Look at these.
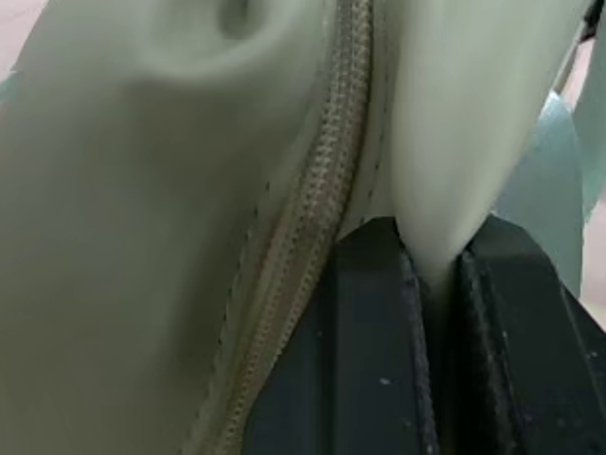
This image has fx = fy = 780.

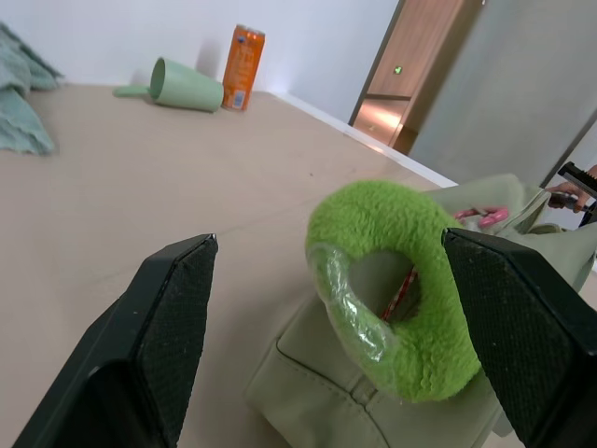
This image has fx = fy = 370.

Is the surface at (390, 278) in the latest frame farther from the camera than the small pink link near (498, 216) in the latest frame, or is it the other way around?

The small pink link near (498, 216) in the latest frame

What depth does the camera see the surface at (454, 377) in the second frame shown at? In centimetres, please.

11.6cm

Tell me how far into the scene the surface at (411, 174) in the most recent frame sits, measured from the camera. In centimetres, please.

72.4cm

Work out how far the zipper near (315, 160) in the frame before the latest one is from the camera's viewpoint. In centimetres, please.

9.3cm

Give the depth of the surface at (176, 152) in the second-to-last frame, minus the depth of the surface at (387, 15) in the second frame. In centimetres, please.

-102.4cm

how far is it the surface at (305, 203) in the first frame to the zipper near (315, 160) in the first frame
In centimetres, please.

0.5cm

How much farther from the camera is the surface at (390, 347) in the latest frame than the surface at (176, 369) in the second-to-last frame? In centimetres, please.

2.4cm

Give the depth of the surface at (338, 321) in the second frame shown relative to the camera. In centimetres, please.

12.7cm

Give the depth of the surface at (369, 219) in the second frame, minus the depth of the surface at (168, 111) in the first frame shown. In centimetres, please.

4.9cm

